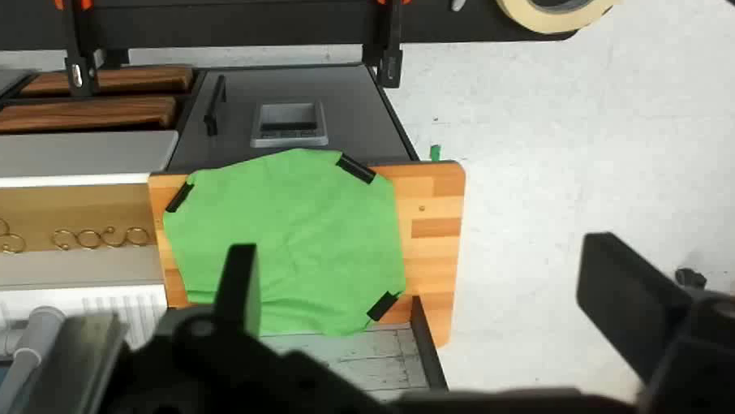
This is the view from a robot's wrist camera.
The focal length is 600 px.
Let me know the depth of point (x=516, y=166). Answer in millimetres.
The camera is 1368 mm from point (x=516, y=166).

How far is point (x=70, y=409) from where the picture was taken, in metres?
Looks like 0.088 m.

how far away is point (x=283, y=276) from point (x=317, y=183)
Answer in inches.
Just about 5.6 in.

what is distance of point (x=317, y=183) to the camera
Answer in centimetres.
I'd estimate 71.8 cm.

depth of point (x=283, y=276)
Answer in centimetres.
I'd estimate 77.5 cm.

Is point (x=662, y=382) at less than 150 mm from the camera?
Yes

